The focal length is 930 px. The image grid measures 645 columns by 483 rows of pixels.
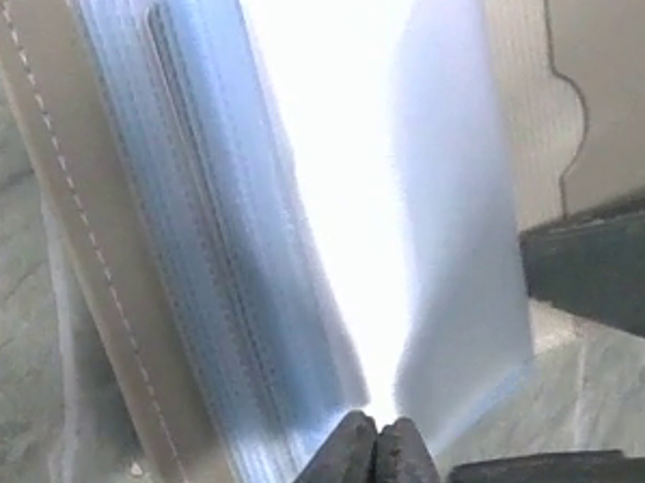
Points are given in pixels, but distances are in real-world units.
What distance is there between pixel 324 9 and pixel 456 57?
0.03m

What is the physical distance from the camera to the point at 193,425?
0.524ft

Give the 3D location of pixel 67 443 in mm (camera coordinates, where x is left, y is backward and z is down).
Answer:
(40, -151, 32)

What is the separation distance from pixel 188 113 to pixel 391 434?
0.06m

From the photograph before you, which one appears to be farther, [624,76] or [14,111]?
[624,76]

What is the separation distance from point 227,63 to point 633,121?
0.385 ft

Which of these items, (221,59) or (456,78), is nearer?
(221,59)

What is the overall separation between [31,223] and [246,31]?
0.04 meters

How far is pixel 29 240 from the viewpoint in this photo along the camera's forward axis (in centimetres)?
14.3

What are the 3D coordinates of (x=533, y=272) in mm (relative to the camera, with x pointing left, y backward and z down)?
(-44, -191, 7)

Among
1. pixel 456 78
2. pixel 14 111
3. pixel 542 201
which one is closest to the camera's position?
pixel 14 111

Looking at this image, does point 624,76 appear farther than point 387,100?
Yes

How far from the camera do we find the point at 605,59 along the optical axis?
0.21 metres

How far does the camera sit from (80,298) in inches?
5.84

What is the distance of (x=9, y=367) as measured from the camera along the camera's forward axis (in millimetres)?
144

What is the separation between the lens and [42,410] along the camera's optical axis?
0.486 ft

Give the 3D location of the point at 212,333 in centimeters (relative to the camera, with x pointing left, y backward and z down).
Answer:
(1.8, -15.4, 1.5)

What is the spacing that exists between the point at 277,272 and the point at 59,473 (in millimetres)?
48

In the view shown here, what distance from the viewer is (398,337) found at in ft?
0.54

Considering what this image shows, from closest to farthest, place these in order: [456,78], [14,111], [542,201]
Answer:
[14,111]
[456,78]
[542,201]

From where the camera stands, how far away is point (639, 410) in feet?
0.80

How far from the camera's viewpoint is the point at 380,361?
0.529 feet
